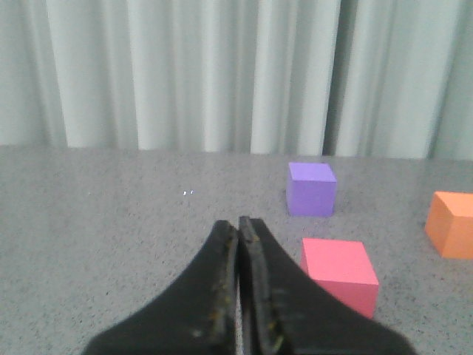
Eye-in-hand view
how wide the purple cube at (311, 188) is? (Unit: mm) That'd be about 71 millimetres.
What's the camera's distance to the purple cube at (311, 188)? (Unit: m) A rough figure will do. Its depth is about 0.51 metres.
